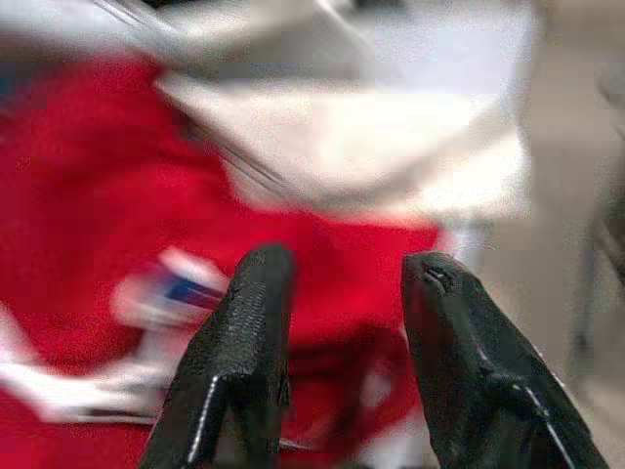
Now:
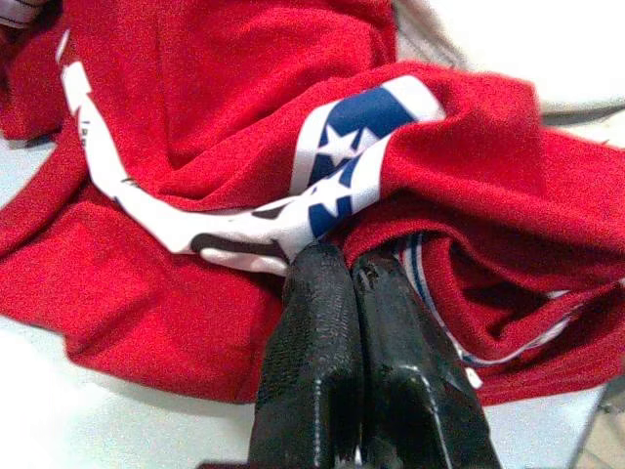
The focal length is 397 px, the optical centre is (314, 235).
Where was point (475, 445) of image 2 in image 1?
on the gripper
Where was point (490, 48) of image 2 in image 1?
[316, 166]
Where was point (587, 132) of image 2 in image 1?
[408, 205]
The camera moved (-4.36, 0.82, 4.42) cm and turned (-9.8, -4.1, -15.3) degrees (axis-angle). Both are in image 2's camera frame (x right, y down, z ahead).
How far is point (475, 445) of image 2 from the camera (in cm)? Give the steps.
Same point in image 1: it moves with the camera, so can't triangulate
Depth ≈ 5.4 cm
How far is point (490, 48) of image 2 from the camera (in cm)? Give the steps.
Same point in image 1: (316, 166)
Lens distortion: small
Without the rotation = (316, 166) rotated by (9.8, 4.1, 15.3) degrees = (373, 101)
Disparity in x = 373 - 490 = -117 px
Pixels from centre = 373 - 314 = 59 px
Depth = (focal length * move right - pixels from centre * move ahead) / disparity = (397 * (-4.36) - 59 * 4.42) / (-117) = (-1730.92 - 260.78) / (-117) = -1991.7 / (-117) = 17.0 cm
